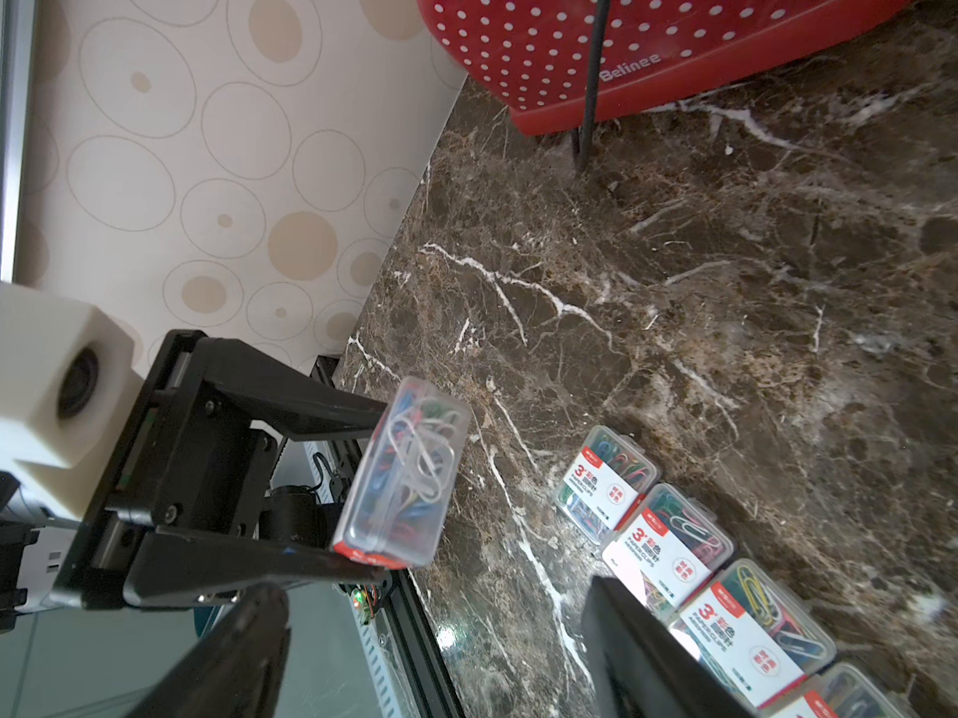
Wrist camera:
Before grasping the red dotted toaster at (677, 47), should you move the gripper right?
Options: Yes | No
Yes

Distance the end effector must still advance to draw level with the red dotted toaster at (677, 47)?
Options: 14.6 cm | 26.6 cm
26.6 cm

